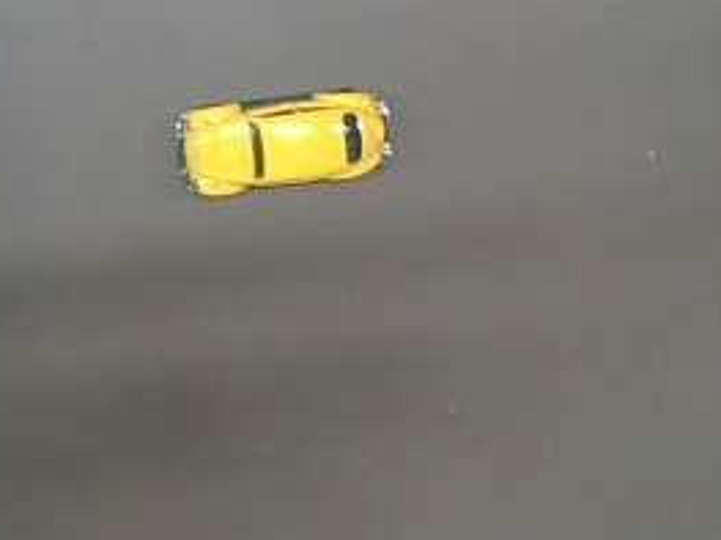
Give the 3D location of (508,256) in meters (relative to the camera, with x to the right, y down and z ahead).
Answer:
(0.081, -0.009, 0.604)

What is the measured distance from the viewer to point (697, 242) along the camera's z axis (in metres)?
0.620

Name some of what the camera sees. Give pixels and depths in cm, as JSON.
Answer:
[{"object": "car", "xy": [286, 146], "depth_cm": 53.7}]

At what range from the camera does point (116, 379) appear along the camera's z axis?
1.921 feet

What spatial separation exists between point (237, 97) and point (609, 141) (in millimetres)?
206

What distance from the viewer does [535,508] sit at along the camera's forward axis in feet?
2.114

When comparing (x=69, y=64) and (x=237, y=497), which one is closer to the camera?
(x=69, y=64)

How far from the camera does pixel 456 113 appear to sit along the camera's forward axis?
58.0 centimetres

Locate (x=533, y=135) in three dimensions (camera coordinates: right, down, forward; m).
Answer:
(0.093, -0.074, 0.589)

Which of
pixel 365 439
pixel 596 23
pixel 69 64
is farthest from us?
pixel 365 439

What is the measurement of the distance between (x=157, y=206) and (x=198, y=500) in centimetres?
17.2

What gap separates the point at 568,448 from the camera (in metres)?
0.638

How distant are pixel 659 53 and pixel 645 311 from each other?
0.145m

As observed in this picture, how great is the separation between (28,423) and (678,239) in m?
0.377

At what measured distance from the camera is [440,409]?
0.620m

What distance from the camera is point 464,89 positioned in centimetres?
57.7

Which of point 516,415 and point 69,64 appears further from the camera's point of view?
point 516,415

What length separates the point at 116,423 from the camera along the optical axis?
1.941 feet
